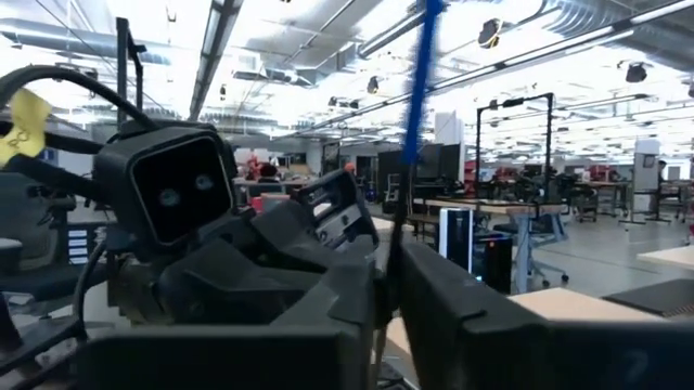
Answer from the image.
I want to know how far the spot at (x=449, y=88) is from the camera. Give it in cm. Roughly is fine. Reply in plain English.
The range from the camera to the spot at (x=449, y=88) is 525cm.
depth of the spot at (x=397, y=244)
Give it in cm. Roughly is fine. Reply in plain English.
The camera sees the spot at (x=397, y=244) at a depth of 10cm.
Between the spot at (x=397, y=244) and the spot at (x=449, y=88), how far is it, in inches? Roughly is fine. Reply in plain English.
Going straight from the spot at (x=449, y=88) to the spot at (x=397, y=244) covers 221in.
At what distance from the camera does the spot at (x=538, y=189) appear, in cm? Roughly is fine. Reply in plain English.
From where the picture was taken, the spot at (x=538, y=189) is about 303cm away.
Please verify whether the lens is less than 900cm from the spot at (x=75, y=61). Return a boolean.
true
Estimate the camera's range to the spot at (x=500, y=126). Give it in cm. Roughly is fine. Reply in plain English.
Relative to the camera, the spot at (x=500, y=126) sits at a depth of 448cm.
